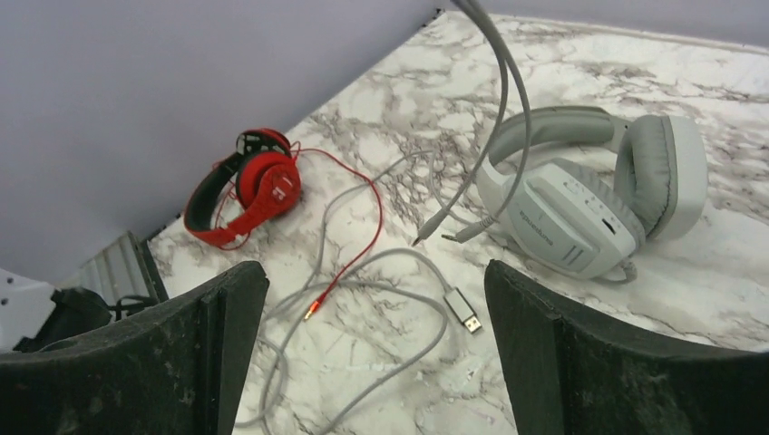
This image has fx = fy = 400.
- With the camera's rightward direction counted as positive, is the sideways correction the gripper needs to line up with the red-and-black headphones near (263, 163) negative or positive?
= negative
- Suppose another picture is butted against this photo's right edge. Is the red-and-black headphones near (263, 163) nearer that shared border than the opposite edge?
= no
